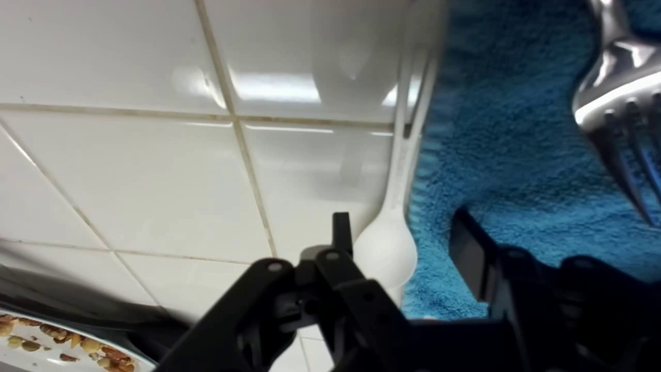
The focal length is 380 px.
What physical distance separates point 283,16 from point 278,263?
0.076 m

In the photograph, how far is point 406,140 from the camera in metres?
0.140

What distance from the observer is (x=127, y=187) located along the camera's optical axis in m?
0.192

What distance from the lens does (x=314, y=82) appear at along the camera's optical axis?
5.10 inches

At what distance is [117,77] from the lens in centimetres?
14.0

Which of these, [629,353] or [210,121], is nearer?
[629,353]

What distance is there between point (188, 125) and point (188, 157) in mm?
20

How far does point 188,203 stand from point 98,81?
7.2 cm

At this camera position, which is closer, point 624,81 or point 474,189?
point 624,81

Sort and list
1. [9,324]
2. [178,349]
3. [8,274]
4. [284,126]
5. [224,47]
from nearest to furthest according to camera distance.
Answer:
[178,349] → [224,47] → [284,126] → [8,274] → [9,324]

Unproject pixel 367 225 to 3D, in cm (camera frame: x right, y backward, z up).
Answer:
(1.7, -18.4, -1.8)

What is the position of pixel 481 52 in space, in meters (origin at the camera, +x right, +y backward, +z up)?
(0.042, -0.109, 0.039)

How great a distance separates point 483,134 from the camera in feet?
0.422

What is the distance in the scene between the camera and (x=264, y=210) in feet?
0.624

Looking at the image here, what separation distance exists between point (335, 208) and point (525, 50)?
10.3cm

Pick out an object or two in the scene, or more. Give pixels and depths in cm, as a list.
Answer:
- tiled counter (175, 180): 18.2 cm
- blue towel (439, 206): 15.9 cm
- fork (616, 88): 10.6 cm

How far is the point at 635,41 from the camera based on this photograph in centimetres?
9.7

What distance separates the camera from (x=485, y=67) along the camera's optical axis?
11.2 cm
